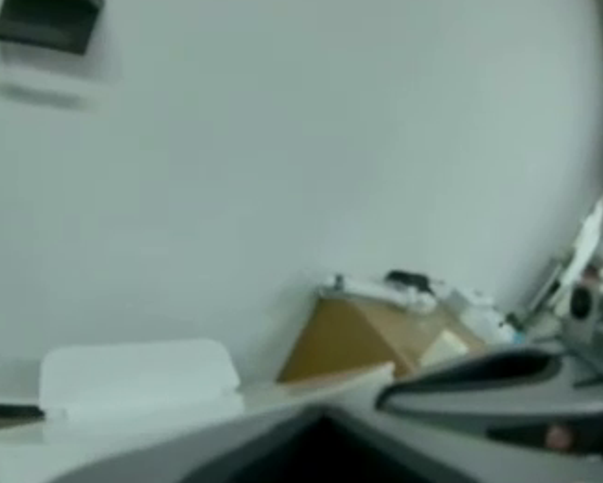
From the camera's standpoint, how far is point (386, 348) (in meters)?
0.651

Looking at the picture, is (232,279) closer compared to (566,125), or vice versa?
(232,279)

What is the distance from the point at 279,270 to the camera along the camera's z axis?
2.525 feet

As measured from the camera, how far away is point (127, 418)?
15.30 inches

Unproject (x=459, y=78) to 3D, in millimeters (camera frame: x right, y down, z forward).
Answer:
(457, -494, 708)

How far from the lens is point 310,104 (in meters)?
0.578

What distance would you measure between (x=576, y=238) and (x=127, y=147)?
4.212m

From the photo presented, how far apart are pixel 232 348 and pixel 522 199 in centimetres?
162.7

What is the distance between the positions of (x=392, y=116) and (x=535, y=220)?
5.276 feet

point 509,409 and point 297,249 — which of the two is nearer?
point 509,409

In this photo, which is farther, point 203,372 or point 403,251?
point 403,251

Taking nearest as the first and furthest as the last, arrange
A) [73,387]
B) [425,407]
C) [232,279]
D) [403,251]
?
[425,407] < [73,387] < [232,279] < [403,251]

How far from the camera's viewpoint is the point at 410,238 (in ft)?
3.216

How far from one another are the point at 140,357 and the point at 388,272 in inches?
33.43

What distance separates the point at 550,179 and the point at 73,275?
88.93 inches

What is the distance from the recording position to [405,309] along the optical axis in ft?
2.896

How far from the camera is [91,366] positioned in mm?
437

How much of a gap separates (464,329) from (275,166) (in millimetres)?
951

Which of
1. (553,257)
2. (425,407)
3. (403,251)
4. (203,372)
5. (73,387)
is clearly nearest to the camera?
(425,407)

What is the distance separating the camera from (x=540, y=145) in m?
1.130

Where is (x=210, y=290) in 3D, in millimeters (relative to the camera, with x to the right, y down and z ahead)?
(-234, 124, 696)

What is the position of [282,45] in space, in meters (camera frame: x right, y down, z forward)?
(-0.039, -0.378, 0.490)

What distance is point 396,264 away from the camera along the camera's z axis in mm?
1019
